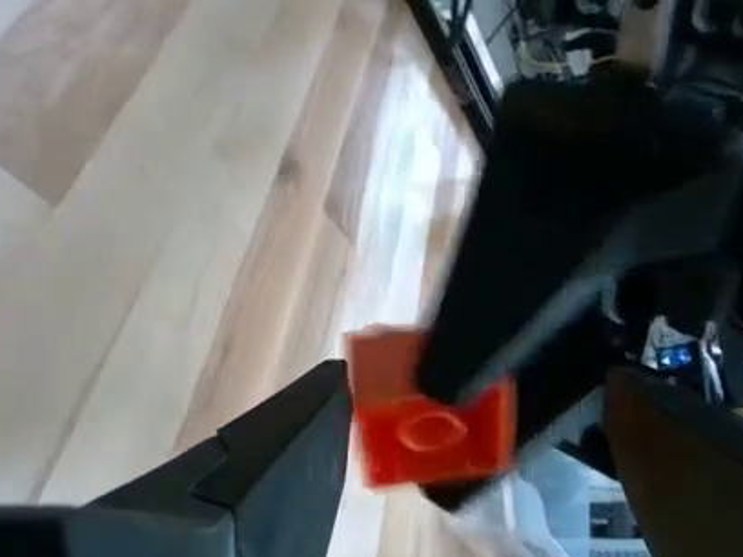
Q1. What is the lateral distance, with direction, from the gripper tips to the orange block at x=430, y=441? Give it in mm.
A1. Left: 11 mm.

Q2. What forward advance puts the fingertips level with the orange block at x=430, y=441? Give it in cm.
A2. 0.9 cm.

